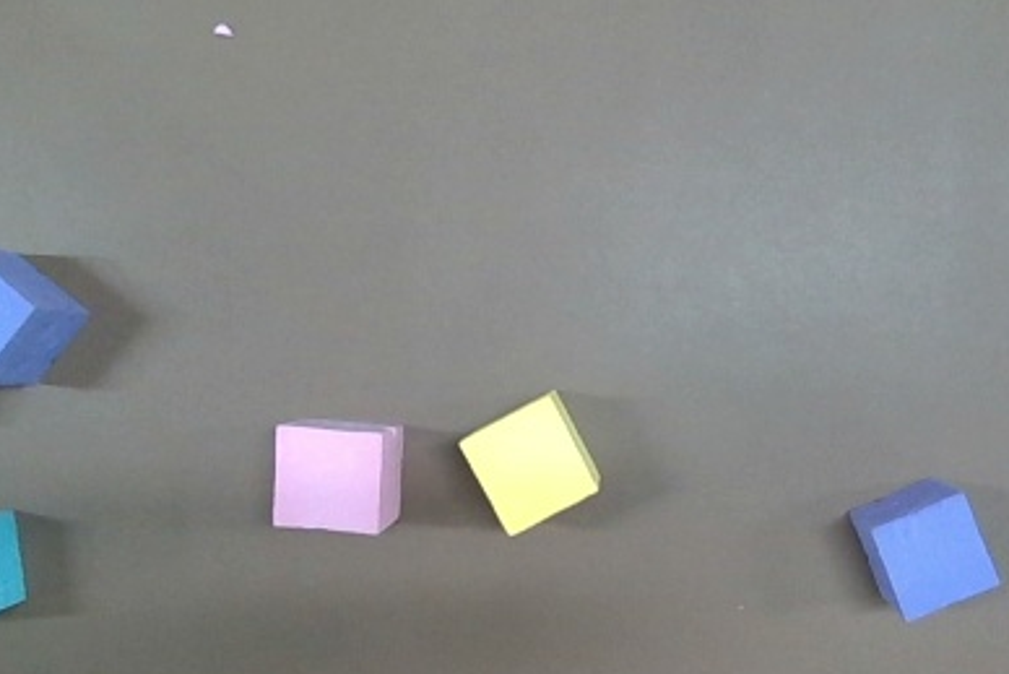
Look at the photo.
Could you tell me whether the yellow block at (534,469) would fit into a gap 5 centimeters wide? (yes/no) No
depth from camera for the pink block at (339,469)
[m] 0.577 meters
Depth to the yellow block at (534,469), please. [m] 0.576 meters
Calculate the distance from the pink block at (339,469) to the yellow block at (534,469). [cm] 11.2 centimeters
